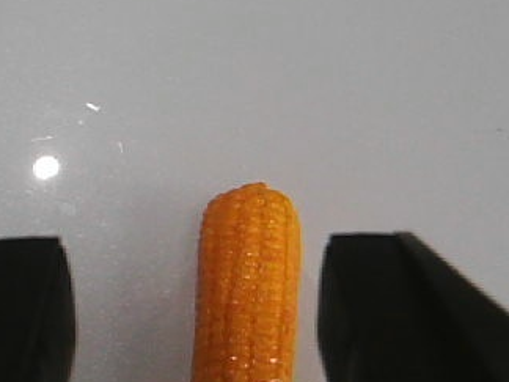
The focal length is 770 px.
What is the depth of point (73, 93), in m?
0.417
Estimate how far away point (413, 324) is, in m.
0.089
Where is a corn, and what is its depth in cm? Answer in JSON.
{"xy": [250, 236], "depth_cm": 31.9}
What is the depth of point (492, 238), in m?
0.363
